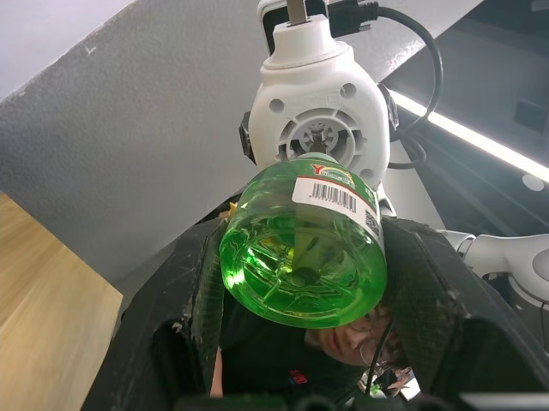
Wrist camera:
point (104,289) vs point (278,38), which is further away Point (104,289).
point (379,124) vs point (261,293), which is further away Point (379,124).
point (36,253) vs point (434,247), which is further away Point (36,253).
